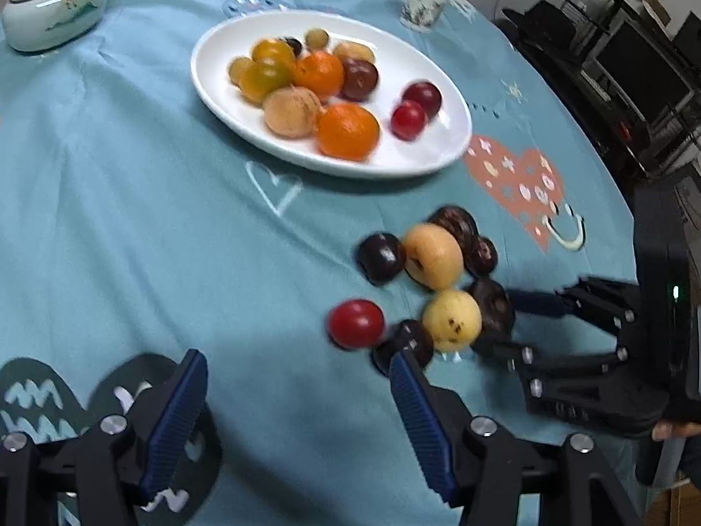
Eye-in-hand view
Fingers open to 2 cm. Is the red tomato near <357, 322> narrow enough for them? Answer yes or no. -> No.
Camera directions only: what left/right, up/down and forward/back move takes the white plate near <444, 140> to the red tomato near <357, 322>? -> Left 9.8 cm, down 14.0 cm and back 9.5 cm.
Hey, how would you shift the tan fruit near <435, 256> so it ends up where the white plate near <444, 140> is? Use the camera's left/right, up/down and forward/back. -> Right 4.7 cm, up 10.4 cm and forward 8.0 cm.
